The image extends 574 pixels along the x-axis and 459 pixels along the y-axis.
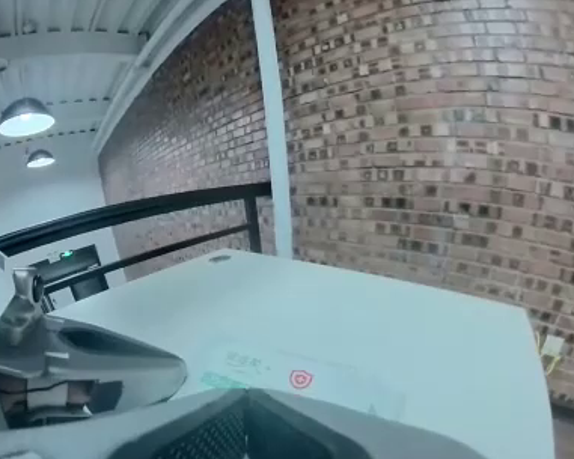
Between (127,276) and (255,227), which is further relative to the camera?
(127,276)

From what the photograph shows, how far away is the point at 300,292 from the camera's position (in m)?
0.44

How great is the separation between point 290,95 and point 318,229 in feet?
2.52

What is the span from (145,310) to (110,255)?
612.1 cm

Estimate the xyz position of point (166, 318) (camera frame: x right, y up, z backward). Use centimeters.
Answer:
(-21.6, -15.6, -35.1)

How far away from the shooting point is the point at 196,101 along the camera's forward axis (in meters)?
1.73

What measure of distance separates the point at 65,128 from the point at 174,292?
5.78 metres

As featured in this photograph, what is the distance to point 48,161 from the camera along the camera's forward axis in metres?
2.78

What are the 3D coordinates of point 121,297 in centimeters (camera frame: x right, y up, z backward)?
(-38.6, -14.8, -43.0)

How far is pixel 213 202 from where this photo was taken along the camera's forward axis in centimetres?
111.2

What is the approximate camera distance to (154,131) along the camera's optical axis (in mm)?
2276

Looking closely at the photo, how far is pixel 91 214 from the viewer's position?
65.9 cm

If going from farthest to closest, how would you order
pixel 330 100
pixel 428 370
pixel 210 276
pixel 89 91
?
pixel 89 91 → pixel 330 100 → pixel 210 276 → pixel 428 370

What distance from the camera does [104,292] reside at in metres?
0.46

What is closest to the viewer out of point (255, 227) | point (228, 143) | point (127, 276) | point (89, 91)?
point (255, 227)

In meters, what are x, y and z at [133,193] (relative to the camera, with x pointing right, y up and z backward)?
(-2.377, 0.661, -3.139)

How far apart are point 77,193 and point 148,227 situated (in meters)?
3.14

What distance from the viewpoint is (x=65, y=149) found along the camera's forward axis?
3722 mm

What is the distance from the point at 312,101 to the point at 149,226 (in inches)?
111.37

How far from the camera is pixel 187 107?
181.8 cm

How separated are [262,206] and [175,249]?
70.4 cm

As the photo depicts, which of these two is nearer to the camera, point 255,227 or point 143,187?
point 255,227

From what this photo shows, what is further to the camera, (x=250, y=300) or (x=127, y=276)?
(x=127, y=276)
